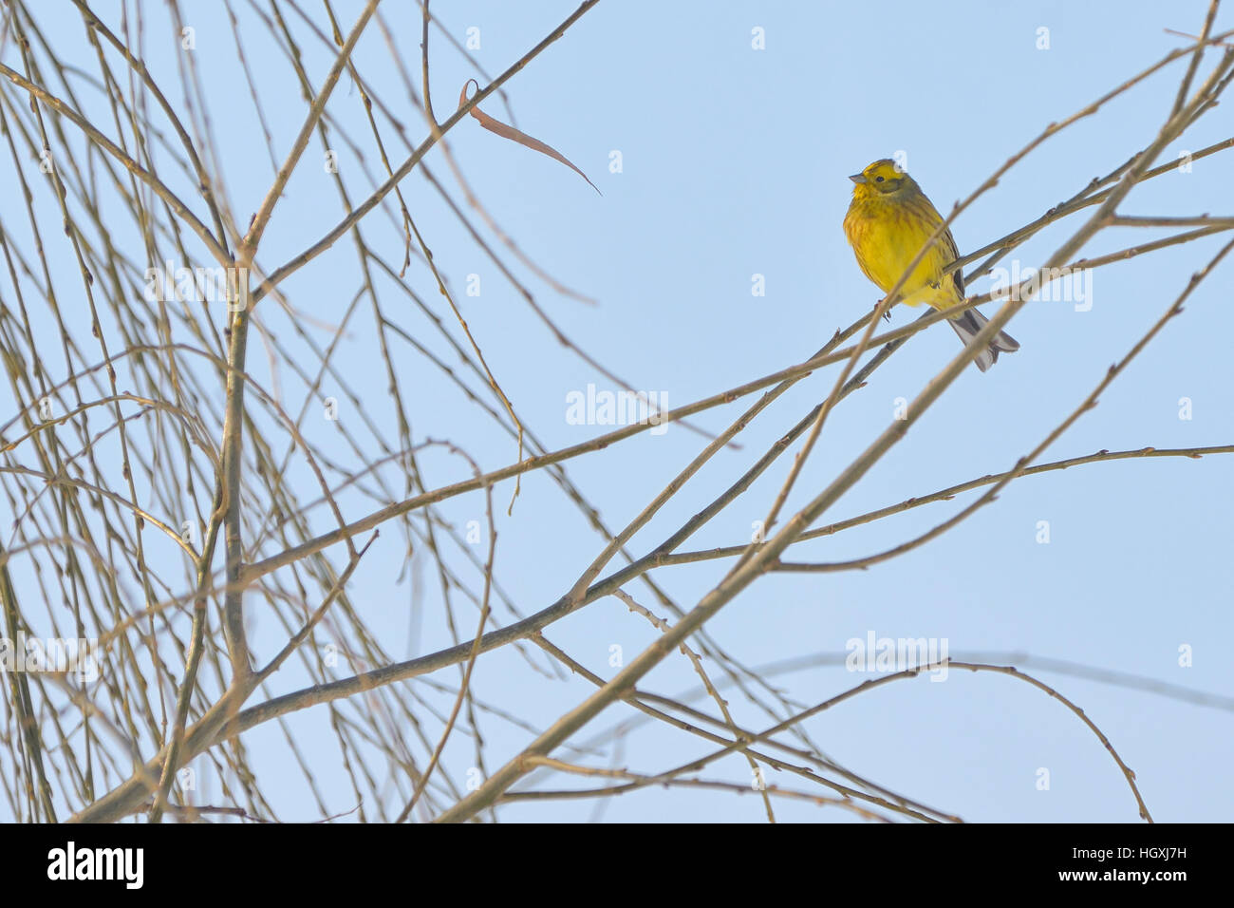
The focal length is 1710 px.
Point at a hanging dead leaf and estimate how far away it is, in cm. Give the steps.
Position in the image: (517, 134)
Endpoints: (459, 95), (603, 193)
Apparent size = √((603 - 459)² + (193 - 95)²) = 174 px
Real size ≈ 10.5 cm
Depth = focal length × real size / apparent size = 1710 × 10.5 / 174 = 103.2 cm
